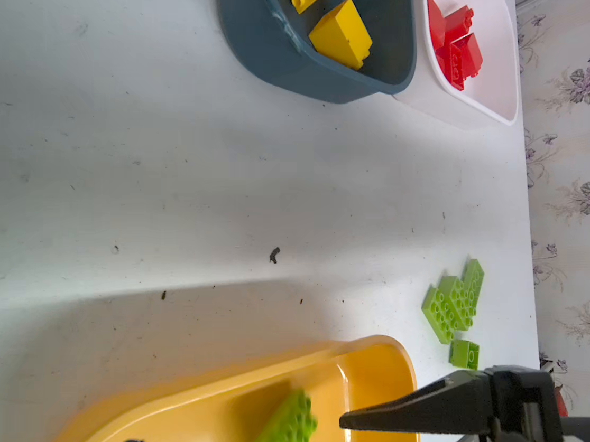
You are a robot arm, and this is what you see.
- Which one is more in the foreground, the spot at pixel <455, 419> or the spot at pixel <523, 64>?
= spot at pixel <455, 419>
- Find the distance between the spot at pixel <517, 260> and the camera. I need it in mm. Digits only.
= 600
- Compute the depth of the spot at pixel <323, 414> in camera coordinates. I need it in mm. Digits only.
= 278
- Tell me whether the spot at pixel <93, 59> is closer to the camera than the spot at pixel <228, 183>.
= yes
- Quick one: depth of the spot at pixel <36, 385>? I need it in mm. Digits only.
= 175
